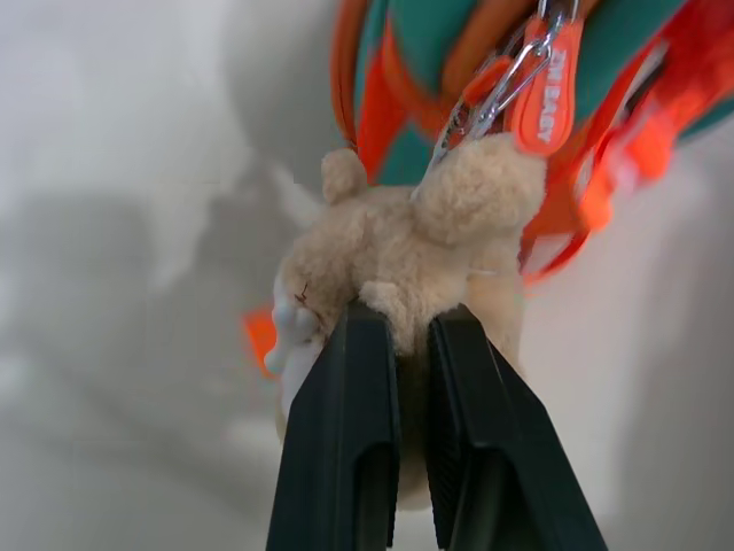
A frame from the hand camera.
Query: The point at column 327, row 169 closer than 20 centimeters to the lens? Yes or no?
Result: Yes
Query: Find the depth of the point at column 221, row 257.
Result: About 20 centimeters.
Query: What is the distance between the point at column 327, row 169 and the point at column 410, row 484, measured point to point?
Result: roughly 7 centimeters
